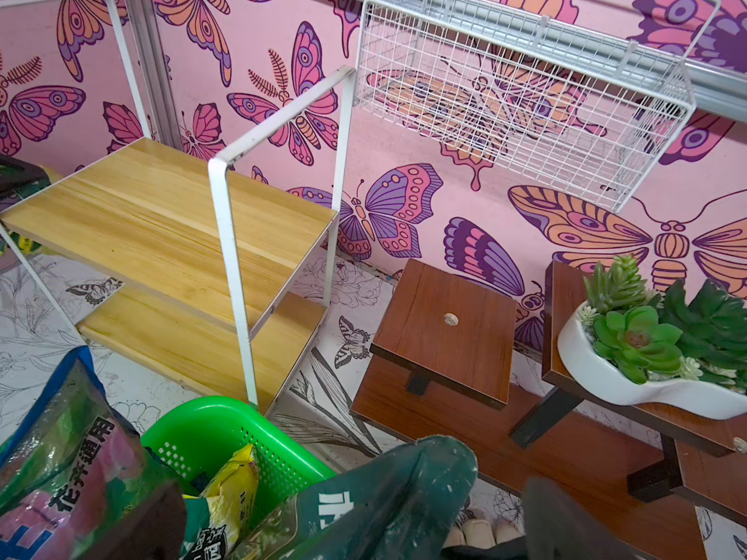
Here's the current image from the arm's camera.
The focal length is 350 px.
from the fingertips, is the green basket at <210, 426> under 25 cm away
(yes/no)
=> No.
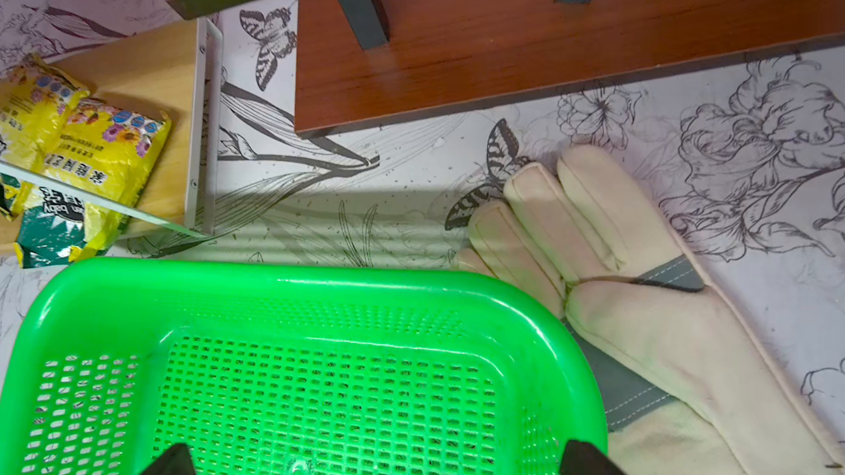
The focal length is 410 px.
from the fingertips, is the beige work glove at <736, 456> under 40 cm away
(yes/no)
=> Yes.
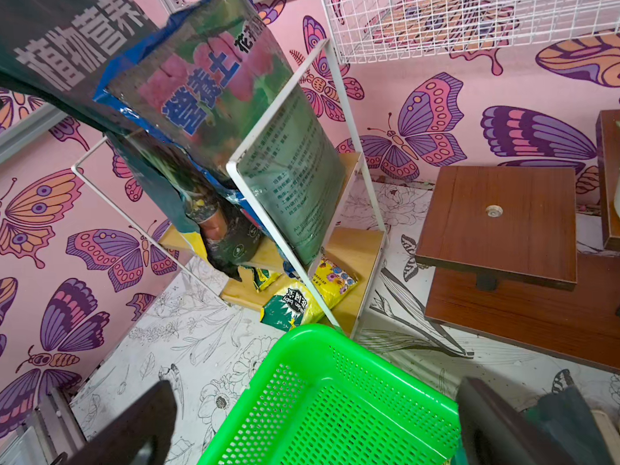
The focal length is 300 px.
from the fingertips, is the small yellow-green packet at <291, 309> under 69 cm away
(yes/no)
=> Yes.
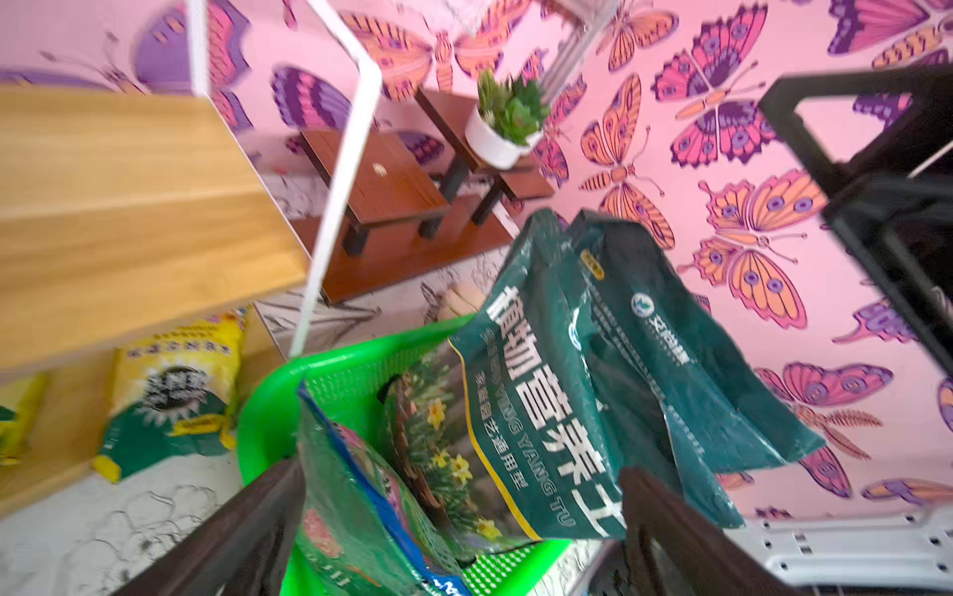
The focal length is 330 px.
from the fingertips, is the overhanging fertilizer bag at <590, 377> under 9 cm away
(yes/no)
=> No.
